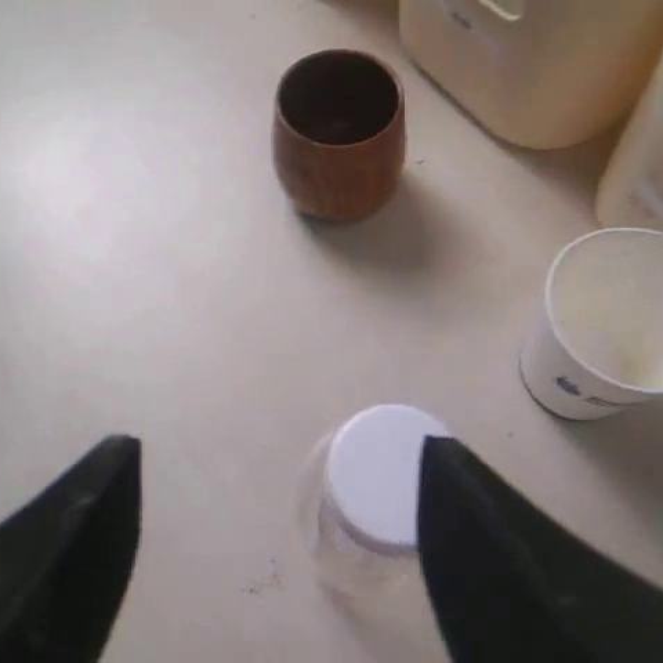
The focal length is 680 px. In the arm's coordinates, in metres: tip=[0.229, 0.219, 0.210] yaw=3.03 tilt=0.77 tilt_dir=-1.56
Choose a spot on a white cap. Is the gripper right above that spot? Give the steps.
White cap: pixel (379, 477)
Spot straight below the gripper: (331, 556)
Offset right in the picture: about 0.019 m
Offset up in the picture: about 0.012 m
Picture right, in the arm's axes = (cos(yaw), sin(yaw)) = (cos(3.03), sin(3.03)) = (-0.994, 0.111)
Picture up, in the arm's axes = (-sin(yaw), cos(yaw)) = (-0.111, -0.994)
Move = offset right * picture right + offset up * picture up = 0.019 * (-0.994, 0.111) + 0.012 * (-0.111, -0.994) = (-0.020, -0.010) m
Goal = tip + move = (0.229, 0.219) + (-0.020, -0.010) = (0.209, 0.209) m
Distance to move = sqrt((-0.020)^2 + (-0.010)^2) = 0.022 m
Lined up (within 0.02 m)? 0.022 >= 0.02, so no
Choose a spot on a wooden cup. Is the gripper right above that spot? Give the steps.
Wooden cup: pixel (340, 133)
Spot straight below the gripper: (331, 556)
Offset right in the picture: about 0.010 m
Offset up in the picture: about 0.233 m
Picture right, in the arm's axes = (cos(yaw), sin(yaw)) = (cos(3.03), sin(3.03)) = (-0.994, 0.111)
Picture up, in the arm's axes = (-sin(yaw), cos(yaw)) = (-0.111, -0.994)
Move = offset right * picture right + offset up * picture up = 0.010 * (-0.994, 0.111) + 0.233 * (-0.111, -0.994) = (-0.036, -0.230) m
Goal = tip + move = (0.229, 0.219) + (-0.036, -0.230) = (0.193, -0.011) m
Distance to move = sqrt((-0.036)^2 + (-0.230)^2) = 0.233 m
Lined up (within 0.02 m)? 0.233 >= 0.02, so no
